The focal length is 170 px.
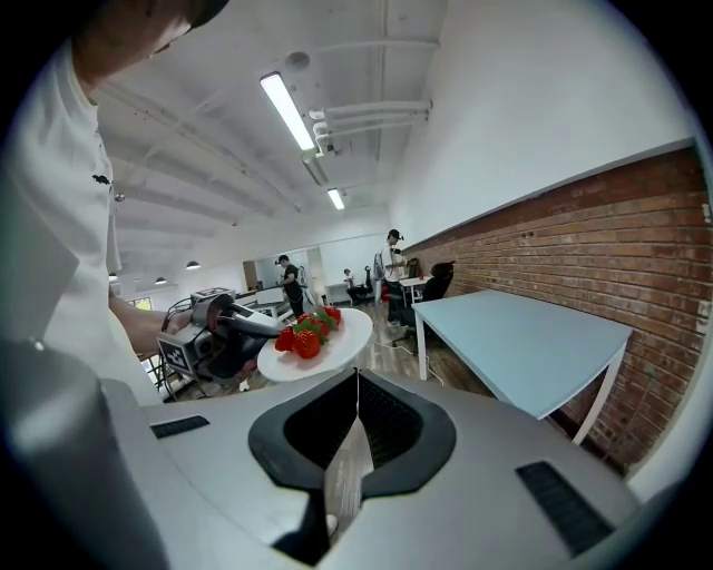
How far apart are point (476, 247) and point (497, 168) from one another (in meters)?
0.814

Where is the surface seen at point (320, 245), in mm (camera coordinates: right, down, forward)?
(-1232, -1345, 5255)

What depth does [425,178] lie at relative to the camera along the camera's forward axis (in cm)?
202.9

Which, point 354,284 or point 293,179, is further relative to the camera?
point 354,284

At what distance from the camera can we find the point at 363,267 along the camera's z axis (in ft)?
17.181

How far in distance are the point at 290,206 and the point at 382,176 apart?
2858 millimetres

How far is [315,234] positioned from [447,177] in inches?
175.64

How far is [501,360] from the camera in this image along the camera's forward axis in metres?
0.455

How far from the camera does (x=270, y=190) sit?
343.4cm

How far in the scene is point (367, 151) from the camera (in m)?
2.554

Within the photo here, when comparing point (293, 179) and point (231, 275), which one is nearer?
point (293, 179)

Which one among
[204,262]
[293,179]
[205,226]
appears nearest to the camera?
[293,179]

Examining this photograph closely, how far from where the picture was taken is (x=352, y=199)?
470.2cm

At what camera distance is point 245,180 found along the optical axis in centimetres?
303.5

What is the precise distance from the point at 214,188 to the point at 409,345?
4977 millimetres

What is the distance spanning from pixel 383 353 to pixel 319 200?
4.760m

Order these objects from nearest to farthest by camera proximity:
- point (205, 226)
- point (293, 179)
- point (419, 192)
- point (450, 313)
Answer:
point (450, 313) < point (419, 192) < point (293, 179) < point (205, 226)

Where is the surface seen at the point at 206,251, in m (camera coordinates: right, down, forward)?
(-5.916, -1.416, 5.186)

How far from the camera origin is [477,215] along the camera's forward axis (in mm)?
1188

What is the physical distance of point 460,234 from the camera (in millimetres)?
1716

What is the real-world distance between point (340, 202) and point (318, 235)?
61.44 inches

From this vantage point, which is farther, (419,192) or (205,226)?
(205,226)

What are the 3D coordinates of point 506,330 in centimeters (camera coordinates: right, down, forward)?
(68.3, 19.8, 62.2)
